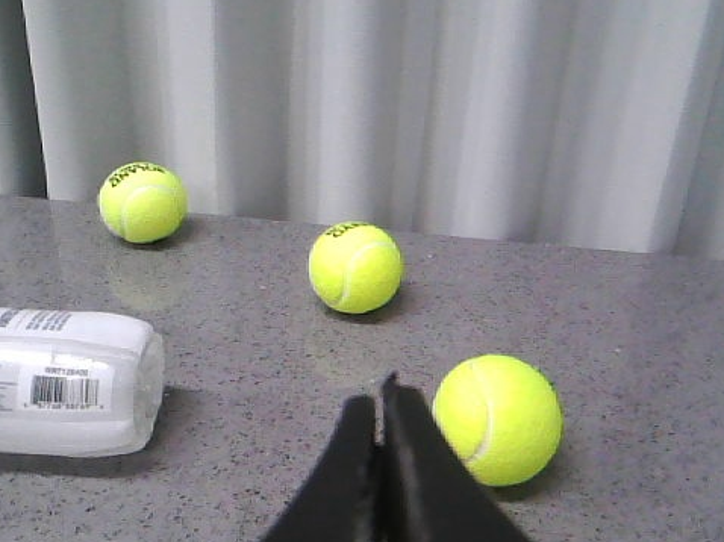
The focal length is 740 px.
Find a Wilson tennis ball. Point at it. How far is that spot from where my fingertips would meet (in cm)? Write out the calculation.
Where the fingertips would meet: pixel (390, 447), depth ≈ 11.7 cm
Wilson tennis ball: pixel (499, 415), depth ≈ 36.8 cm
Ahead = object depth - fingertip depth = 36.8 - 11.7 = 25.1 cm
Right of the fingertips ≈ 6.0 cm
Down from the fingertips ≈ 5.3 cm
Straight-line distance = √(ahead² + right² + down²) = √(25.1² + 6.0² + 5.3²) = 26.3 cm
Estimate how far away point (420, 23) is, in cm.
63.7
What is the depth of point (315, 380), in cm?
47.4
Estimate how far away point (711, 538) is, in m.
0.375
